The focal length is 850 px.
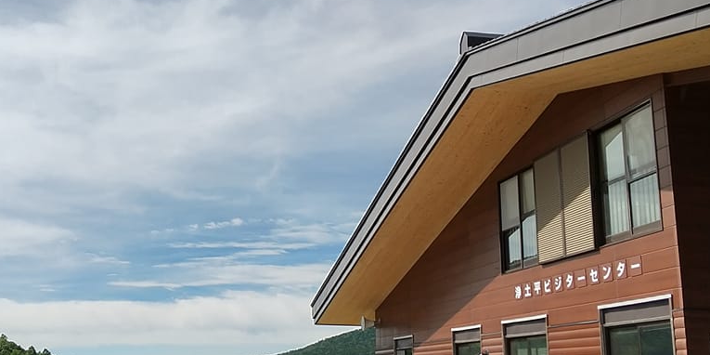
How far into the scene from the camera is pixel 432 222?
66.8 ft

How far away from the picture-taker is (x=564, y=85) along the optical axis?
1454cm

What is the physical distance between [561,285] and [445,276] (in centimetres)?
539

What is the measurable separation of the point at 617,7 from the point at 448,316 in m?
9.84

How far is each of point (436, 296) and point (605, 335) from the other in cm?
730

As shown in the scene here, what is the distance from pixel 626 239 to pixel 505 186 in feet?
14.6

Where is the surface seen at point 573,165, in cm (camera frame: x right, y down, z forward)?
(369, -19, 1503)

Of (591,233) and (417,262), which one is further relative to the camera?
(417,262)

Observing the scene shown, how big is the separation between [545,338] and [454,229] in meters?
4.82

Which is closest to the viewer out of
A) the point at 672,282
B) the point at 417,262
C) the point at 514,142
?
the point at 672,282

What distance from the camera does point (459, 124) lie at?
16617 millimetres

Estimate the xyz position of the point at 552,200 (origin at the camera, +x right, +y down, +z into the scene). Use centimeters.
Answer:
(350, 41, 1569)

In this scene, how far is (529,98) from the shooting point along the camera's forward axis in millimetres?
15724

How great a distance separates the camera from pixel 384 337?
81.5 feet

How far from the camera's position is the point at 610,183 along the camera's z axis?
14.2 m

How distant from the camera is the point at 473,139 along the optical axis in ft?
56.4

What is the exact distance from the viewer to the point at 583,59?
1267 cm

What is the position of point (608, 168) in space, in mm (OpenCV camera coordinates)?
(4039, -135, 14222)

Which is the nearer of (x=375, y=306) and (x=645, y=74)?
(x=645, y=74)

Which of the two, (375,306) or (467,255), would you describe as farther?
(375,306)

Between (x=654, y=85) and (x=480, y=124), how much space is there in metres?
4.28

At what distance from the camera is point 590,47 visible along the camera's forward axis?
1250 cm

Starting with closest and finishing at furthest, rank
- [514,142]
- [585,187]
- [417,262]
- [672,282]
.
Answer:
1. [672,282]
2. [585,187]
3. [514,142]
4. [417,262]
